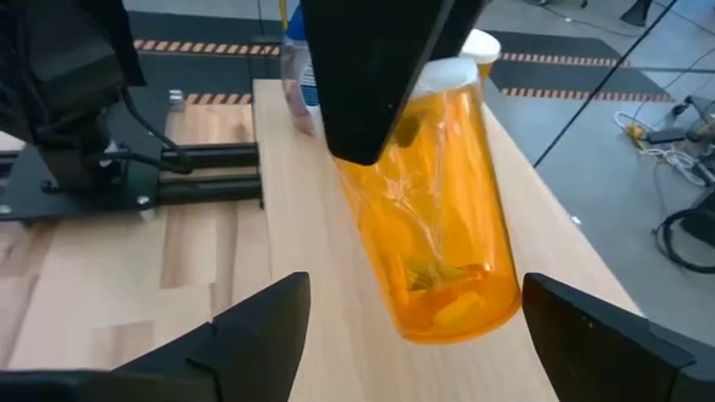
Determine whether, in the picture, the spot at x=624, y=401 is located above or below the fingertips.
below
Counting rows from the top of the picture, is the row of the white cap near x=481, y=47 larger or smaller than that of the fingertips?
smaller
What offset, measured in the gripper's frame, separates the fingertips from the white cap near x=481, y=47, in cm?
right by 5.7 centimetres, up by 7.2 centimetres, forward by 20.1 centimetres
